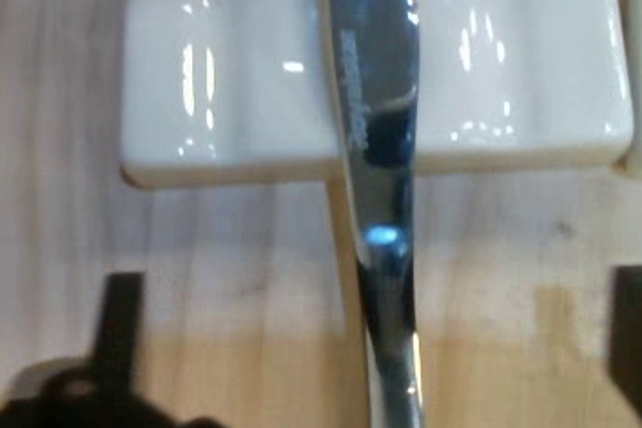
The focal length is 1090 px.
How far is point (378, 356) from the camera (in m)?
0.235
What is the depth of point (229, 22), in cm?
23.9
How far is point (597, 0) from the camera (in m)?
0.223
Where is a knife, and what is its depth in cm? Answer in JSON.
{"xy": [372, 15], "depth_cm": 22.8}
